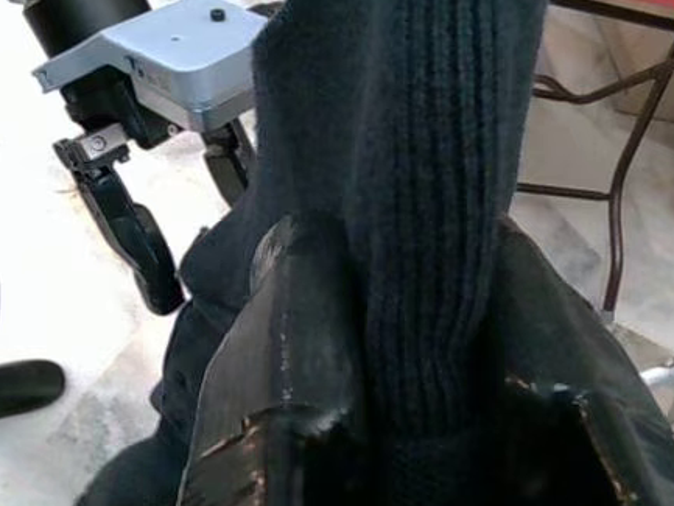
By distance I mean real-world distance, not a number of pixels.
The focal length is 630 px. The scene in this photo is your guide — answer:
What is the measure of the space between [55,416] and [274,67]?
0.833 meters

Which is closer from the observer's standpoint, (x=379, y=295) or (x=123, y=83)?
(x=379, y=295)

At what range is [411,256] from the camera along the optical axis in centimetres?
6.0

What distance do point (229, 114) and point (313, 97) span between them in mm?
124

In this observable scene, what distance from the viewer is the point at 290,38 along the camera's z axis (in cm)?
9.9

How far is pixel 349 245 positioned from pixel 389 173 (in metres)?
0.014

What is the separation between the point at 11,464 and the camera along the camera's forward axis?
2.533ft

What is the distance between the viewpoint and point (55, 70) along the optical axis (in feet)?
0.794

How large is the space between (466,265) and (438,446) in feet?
0.062

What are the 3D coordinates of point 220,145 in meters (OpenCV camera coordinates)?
(-0.050, -0.047, 0.271)

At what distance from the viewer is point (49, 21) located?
250 millimetres

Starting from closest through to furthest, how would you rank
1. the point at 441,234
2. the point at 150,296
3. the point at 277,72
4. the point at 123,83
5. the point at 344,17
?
the point at 441,234 < the point at 344,17 < the point at 277,72 < the point at 123,83 < the point at 150,296

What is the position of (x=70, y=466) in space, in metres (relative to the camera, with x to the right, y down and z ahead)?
(-0.339, 0.271, 0.791)

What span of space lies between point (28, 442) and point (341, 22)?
2.792ft

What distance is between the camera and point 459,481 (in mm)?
64

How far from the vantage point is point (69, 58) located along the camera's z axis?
23.8 cm

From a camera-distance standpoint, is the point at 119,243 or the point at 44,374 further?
the point at 44,374

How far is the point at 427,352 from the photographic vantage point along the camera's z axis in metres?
0.061

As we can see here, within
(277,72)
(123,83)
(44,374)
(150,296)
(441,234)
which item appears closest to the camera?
(441,234)

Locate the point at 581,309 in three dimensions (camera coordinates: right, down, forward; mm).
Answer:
(27, 6, 68)

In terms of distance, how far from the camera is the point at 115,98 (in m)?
0.251

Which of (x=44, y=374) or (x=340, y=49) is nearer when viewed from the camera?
(x=340, y=49)
